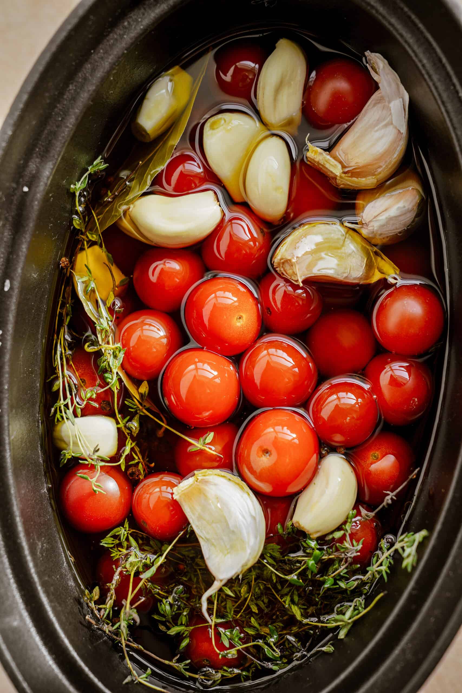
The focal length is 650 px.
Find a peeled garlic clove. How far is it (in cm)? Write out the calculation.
Position in the image: (223, 523)
Edge pixels: (209, 621), (210, 469)
Size in the image = √((210 − 209)² + (621 − 469)²) = 152 px
Physical size ≈ 4.7 cm
Distance = focal length × physical size ÷ size in the image = 650 × 4.7 ÷ 152 = 20.1 cm
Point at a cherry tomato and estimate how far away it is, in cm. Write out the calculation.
Position in the image: (278, 452)
Edge pixels: (271, 495), (285, 409)
Size in the image = √((285 − 271)² + (495 − 409)²) = 87 px
Physical size ≈ 2.7 cm
Distance = focal length × physical size ÷ size in the image = 650 × 2.7 ÷ 87 = 20.2 cm
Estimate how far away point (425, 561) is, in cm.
18.5
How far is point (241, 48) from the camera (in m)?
0.217
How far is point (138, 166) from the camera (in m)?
0.218
